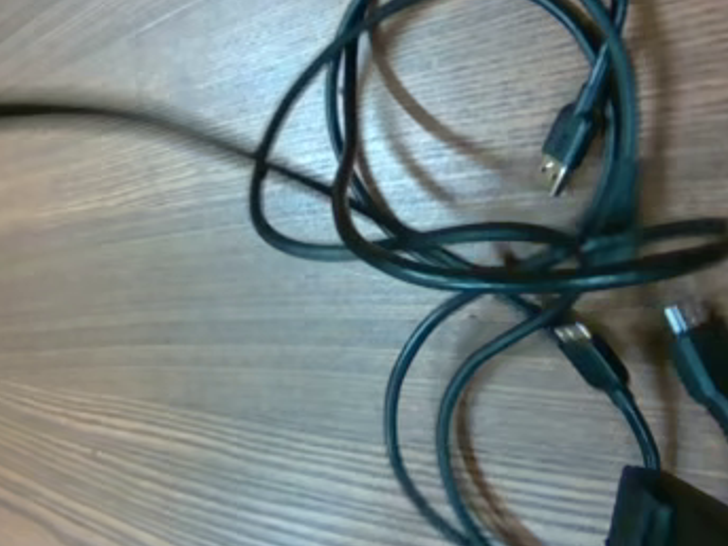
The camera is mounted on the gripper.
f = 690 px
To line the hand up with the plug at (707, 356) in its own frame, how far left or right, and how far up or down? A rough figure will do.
right: 13 centimeters, down: 5 centimeters
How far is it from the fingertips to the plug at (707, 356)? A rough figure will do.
19 centimeters
